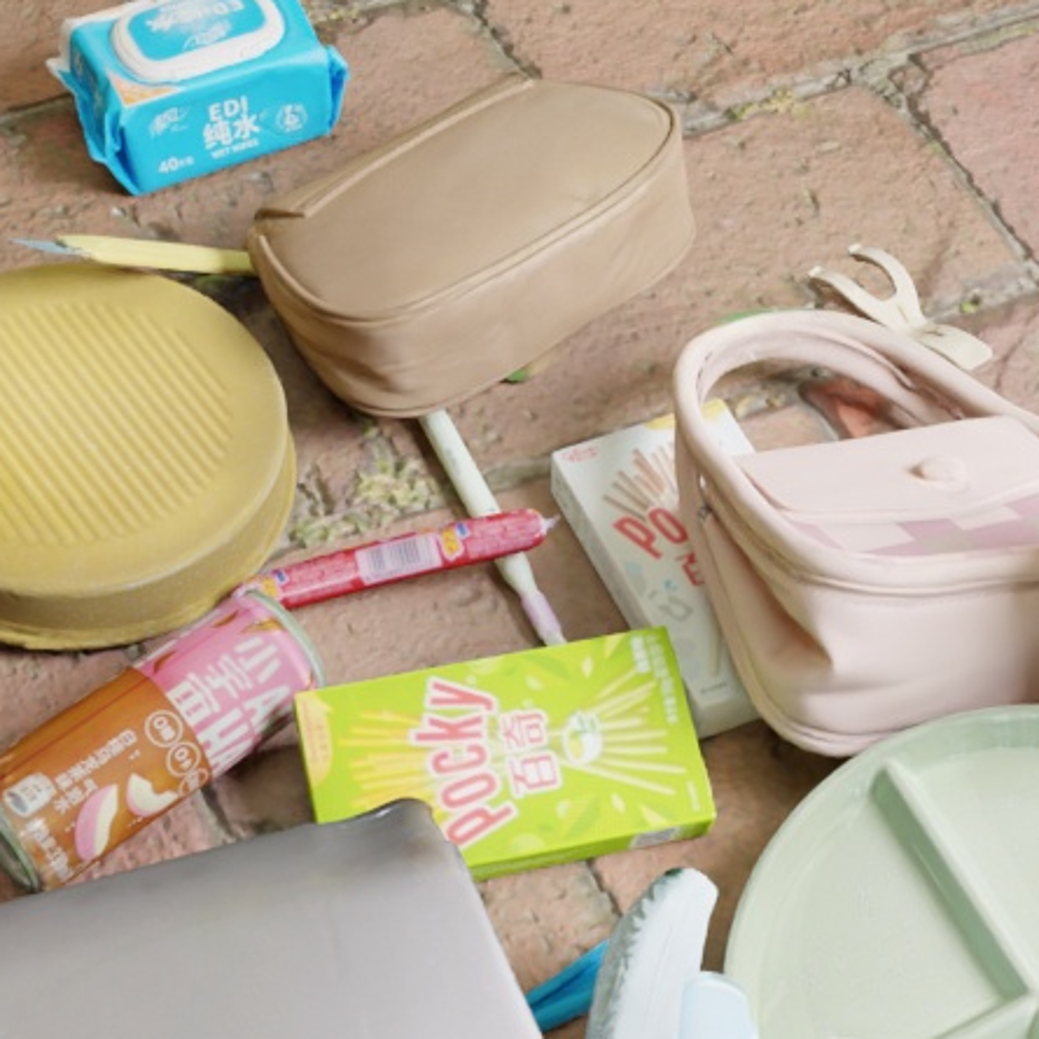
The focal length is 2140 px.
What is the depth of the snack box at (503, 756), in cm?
85.9
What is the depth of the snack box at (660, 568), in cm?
93.1
